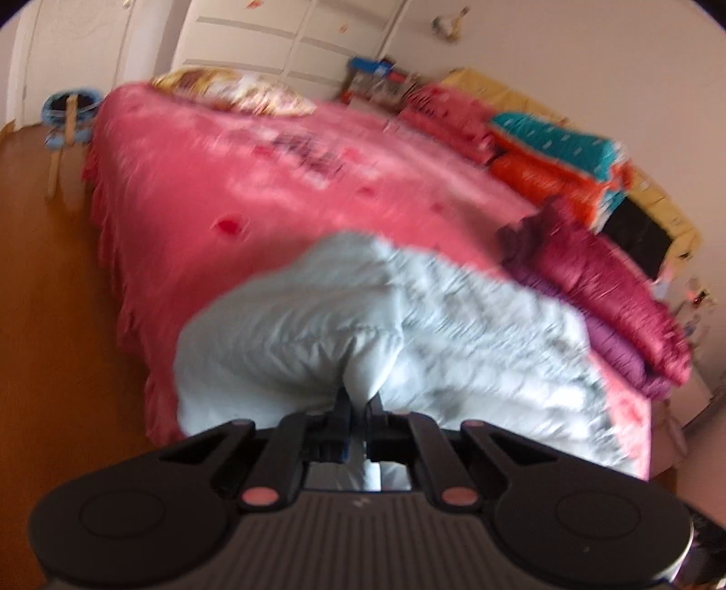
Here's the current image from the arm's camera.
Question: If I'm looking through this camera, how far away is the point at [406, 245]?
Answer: 18.9in.

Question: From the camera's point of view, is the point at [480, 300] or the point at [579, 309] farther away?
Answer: The point at [579, 309].

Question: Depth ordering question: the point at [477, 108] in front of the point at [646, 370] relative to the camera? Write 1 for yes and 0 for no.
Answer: 0

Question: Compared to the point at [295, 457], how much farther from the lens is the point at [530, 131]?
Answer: 42.5in.

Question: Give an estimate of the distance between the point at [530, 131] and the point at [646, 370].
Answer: 44.3in.

